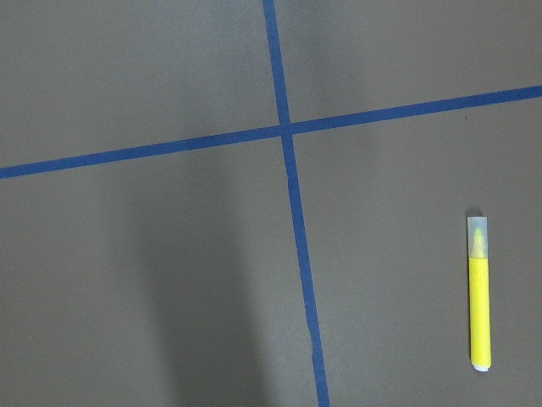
Question: How far does the spot at (200, 357) lie from the point of view of this shot? [mm] Reply in plain English.
Answer: 367 millimetres from the camera.

Question: distance camera the spot at (31, 342)
[mm] Reply in plain English.
Answer: Close to 375 millimetres.

Question: depth from camera for the spot at (533, 29)
[mm] Reply in plain English.
Answer: Looks like 346 millimetres.

